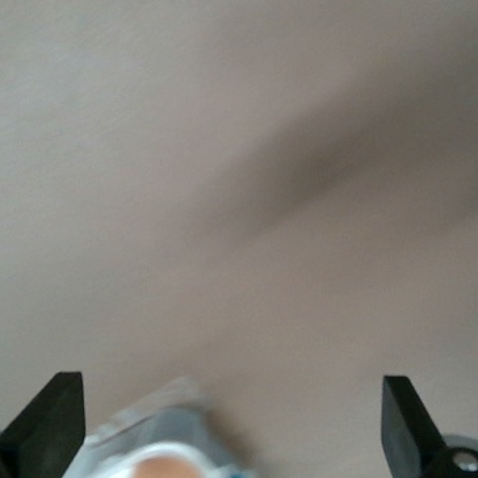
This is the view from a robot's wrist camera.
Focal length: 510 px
Q1. What is the projected distance from the fingertips to the box near (x=164, y=464) along the approach direction? [mm] Reply in plain English.
A1. Around 116 millimeters to go.

Q2. What is the two-direction offset between the gripper axis and the box near (x=164, y=464)? [mm] Reply in plain English.
A2. 49 millimeters to the left and 105 millimeters down should do it.

